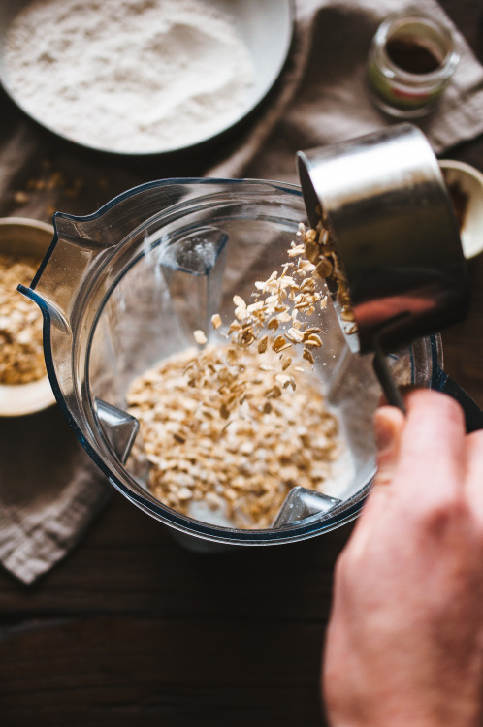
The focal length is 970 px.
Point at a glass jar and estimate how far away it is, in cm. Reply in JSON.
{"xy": [410, 64], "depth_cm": 51.6}
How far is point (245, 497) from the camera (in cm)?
45.2
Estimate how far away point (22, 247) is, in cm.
49.5
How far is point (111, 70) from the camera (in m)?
0.516
